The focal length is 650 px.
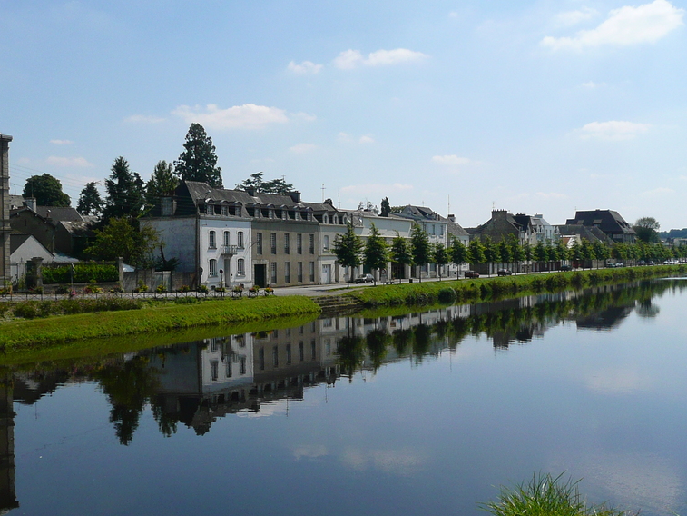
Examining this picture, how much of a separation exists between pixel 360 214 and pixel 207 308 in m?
33.0

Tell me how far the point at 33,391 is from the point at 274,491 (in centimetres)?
1198

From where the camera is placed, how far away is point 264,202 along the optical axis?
58723 millimetres

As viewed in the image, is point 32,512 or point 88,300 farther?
point 88,300

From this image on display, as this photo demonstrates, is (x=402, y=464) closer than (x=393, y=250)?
Yes

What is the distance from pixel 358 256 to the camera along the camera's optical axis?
61.9 metres

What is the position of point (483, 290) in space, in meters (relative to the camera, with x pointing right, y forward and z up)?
(14.10, 66.64, -3.28)

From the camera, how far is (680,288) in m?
77.8

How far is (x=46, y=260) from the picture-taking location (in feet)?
164

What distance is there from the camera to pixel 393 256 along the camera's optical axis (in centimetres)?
6815

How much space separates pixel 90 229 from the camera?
64.3 meters

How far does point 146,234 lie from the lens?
4991cm

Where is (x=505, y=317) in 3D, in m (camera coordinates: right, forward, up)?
(11.30, 46.26, -4.18)

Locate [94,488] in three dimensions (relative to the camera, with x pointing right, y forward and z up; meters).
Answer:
(-4.97, 12.83, -4.60)

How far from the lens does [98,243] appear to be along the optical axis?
49384 millimetres

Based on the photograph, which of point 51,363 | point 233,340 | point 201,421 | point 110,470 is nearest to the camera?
point 110,470

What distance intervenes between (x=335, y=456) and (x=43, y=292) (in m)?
31.3

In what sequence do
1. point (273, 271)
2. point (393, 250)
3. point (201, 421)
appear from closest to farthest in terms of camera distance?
point (201, 421) < point (273, 271) < point (393, 250)

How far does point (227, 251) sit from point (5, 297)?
64.0 ft

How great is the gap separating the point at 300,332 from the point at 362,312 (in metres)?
12.4

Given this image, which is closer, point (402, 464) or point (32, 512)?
point (32, 512)

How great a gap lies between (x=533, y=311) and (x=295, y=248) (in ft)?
72.3

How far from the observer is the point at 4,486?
42.2 feet
